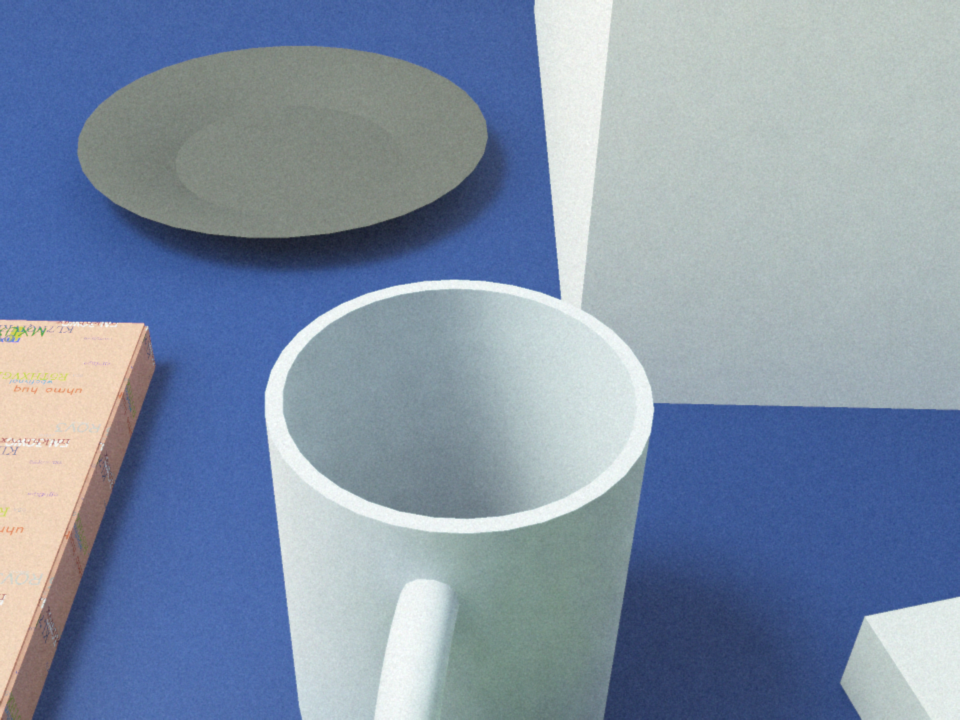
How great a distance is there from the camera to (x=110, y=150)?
425 mm

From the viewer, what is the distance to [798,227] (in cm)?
30.4

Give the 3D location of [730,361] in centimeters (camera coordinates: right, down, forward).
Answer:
(7.2, 0.0, 33.3)

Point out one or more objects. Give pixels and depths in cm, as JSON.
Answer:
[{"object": "plate", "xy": [282, 141], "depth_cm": 45.4}]

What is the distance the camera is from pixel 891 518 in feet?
1.011

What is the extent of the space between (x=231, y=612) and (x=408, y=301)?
3.77 inches

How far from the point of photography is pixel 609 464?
23.4cm

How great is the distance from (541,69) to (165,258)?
0.664 ft

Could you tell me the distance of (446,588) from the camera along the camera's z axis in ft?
0.621

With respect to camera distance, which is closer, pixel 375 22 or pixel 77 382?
pixel 77 382

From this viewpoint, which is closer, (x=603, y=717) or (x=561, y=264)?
(x=603, y=717)

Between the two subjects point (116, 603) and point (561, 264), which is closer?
point (116, 603)

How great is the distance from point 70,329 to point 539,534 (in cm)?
20.1

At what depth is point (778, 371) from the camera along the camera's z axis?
335 millimetres

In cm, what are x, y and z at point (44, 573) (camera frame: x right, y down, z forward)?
(-10.0, 4.9, 26.4)

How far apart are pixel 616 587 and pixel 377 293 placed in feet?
0.245

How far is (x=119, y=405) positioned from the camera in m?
0.313

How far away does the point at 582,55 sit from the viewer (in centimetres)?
33.2
